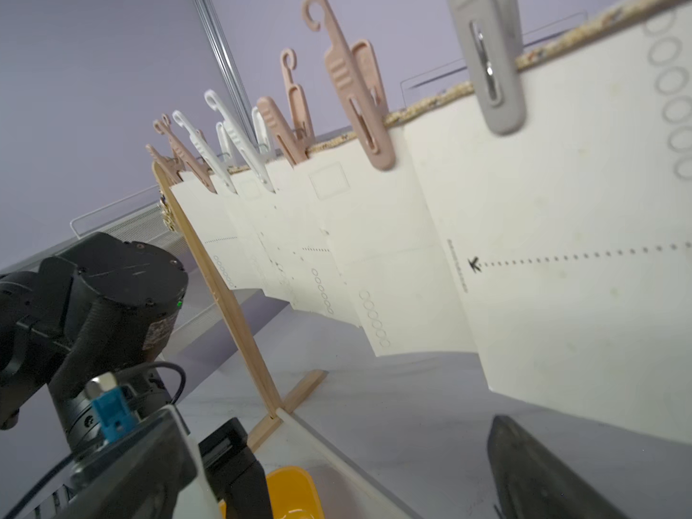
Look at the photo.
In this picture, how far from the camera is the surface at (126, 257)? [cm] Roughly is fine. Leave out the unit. 19
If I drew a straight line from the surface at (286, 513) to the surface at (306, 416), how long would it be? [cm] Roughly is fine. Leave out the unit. 15
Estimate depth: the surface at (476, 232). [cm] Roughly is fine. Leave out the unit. 14
